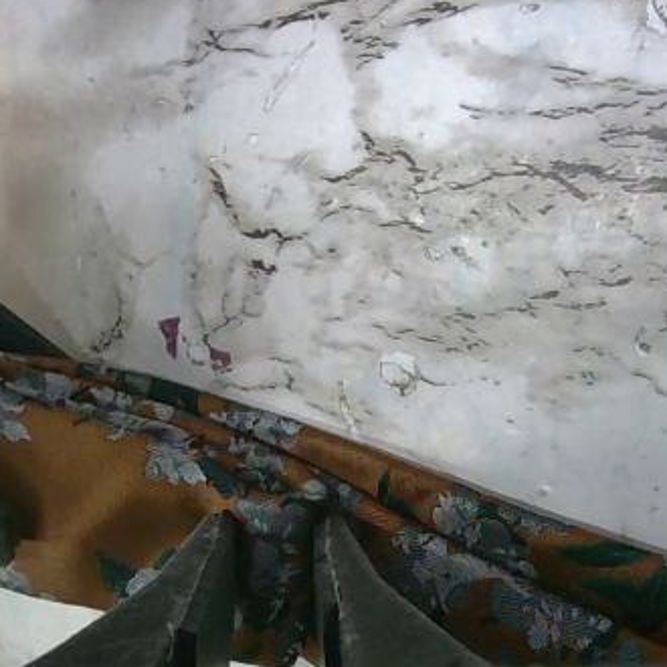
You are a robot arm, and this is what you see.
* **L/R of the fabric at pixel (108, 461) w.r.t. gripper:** left
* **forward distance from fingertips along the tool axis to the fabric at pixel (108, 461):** 1.0 centimeters
